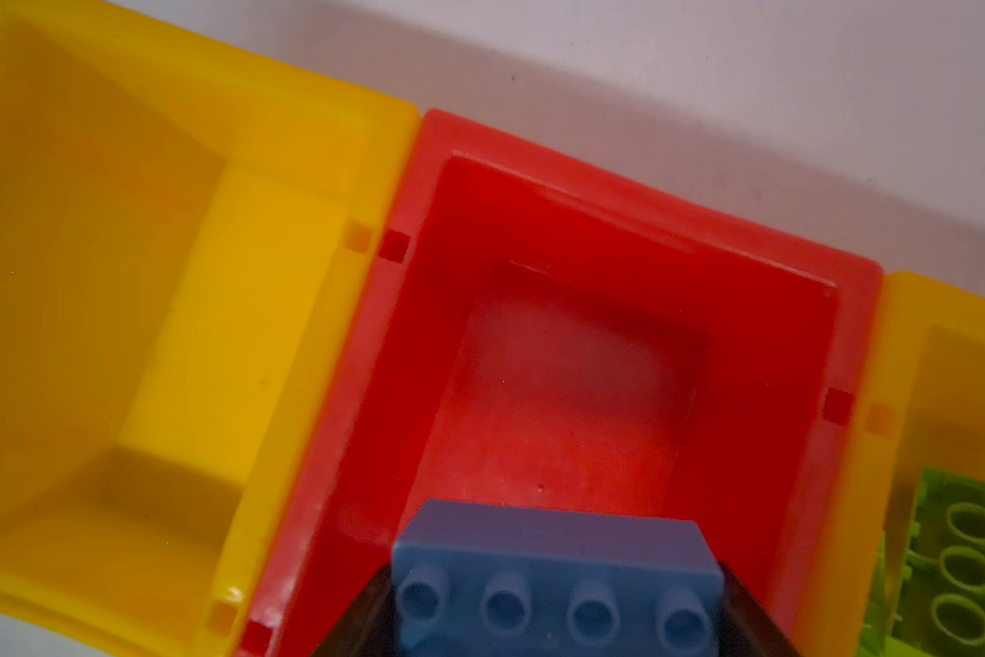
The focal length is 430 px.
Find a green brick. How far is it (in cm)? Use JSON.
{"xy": [961, 642], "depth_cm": 12.8}
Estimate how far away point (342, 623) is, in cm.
6.8
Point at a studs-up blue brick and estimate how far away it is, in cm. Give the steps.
Pixel: (557, 612)
Endpoints: (396, 605), (716, 632)
Size in the image = √((716 - 396)² + (632 - 605)²) = 321 px
Real size ≈ 5.5 cm
Distance from the camera = focal length × real size / size in the image = 430 × 5.5 / 321 = 7.4 cm
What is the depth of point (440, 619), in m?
0.07
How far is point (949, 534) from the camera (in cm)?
14.6
